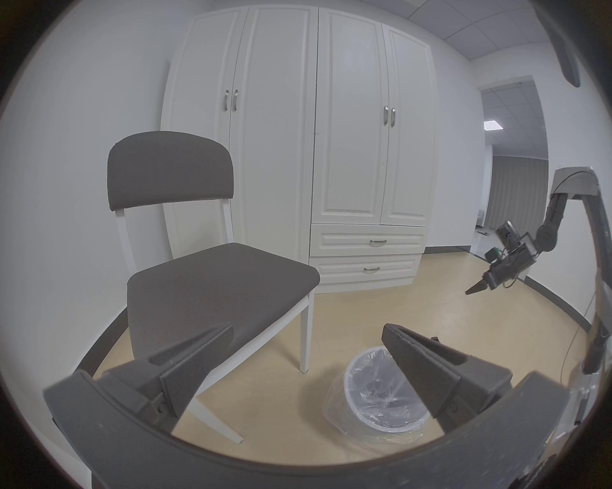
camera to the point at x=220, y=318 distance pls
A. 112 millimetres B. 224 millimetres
B
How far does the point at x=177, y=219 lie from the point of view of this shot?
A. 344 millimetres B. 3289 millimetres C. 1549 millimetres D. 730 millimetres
D
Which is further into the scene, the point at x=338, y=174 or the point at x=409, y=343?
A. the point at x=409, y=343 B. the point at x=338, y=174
B
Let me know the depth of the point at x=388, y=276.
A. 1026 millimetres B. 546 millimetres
A
